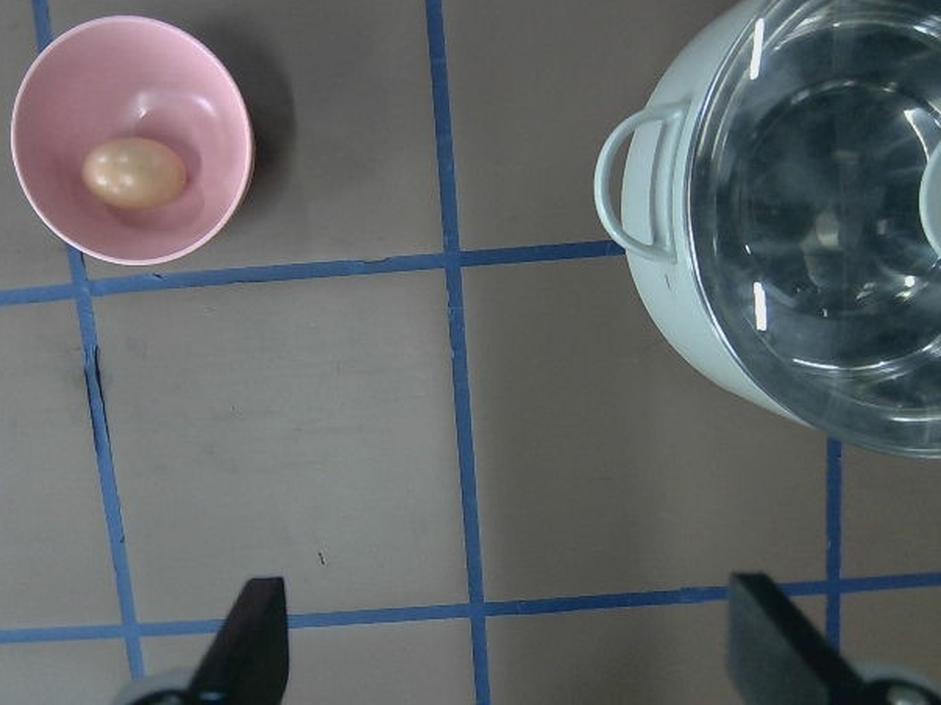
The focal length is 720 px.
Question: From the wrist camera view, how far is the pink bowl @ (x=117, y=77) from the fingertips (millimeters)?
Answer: 395 mm

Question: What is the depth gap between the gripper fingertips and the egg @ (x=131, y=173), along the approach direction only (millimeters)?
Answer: 272 mm

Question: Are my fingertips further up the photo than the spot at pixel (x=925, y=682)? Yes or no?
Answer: yes

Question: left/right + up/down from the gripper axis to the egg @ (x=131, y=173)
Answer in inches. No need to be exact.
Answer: left 8 in; up 5 in

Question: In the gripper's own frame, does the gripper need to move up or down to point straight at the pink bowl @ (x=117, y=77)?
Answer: up

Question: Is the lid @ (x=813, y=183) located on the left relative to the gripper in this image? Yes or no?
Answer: no

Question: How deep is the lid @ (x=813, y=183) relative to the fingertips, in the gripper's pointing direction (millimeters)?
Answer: 265 mm

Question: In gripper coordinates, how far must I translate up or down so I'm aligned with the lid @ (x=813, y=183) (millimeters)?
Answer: up 116 mm

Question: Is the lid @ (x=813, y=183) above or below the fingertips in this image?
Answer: above

